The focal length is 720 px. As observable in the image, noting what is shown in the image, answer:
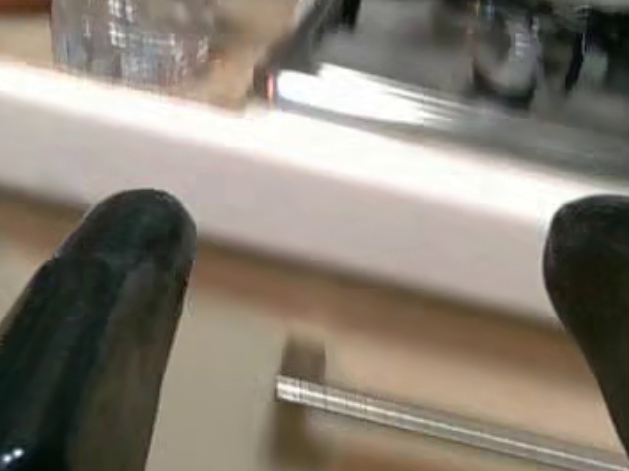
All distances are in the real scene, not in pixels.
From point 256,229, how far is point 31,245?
9.4 cm

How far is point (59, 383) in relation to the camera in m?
0.06

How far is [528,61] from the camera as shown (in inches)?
11.48

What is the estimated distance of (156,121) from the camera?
0.770 ft

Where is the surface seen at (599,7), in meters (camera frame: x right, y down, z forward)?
(0.216, -0.173, 0.525)

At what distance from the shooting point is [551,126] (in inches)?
11.09

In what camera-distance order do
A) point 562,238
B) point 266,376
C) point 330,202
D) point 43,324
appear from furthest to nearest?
1. point 266,376
2. point 330,202
3. point 562,238
4. point 43,324

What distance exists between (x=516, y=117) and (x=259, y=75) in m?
0.10

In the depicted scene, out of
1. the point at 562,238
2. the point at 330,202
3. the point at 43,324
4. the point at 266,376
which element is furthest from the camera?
the point at 266,376

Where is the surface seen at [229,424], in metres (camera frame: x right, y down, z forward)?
(-0.035, 0.075, 0.296)

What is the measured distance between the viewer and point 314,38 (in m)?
0.32

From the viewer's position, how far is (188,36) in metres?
0.25

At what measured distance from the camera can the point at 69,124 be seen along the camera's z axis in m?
0.23

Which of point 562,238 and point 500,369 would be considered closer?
point 562,238

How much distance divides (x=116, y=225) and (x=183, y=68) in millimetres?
184

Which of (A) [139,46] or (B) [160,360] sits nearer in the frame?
(B) [160,360]

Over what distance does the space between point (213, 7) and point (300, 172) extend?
7.5cm

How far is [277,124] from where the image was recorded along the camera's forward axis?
0.25 meters

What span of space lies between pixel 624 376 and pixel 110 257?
2.39 inches

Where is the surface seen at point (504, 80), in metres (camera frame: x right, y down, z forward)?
(0.079, -0.065, 0.294)

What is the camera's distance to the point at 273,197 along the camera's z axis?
0.24 m

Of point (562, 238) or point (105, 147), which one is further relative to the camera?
point (105, 147)

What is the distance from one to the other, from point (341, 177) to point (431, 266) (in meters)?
0.04
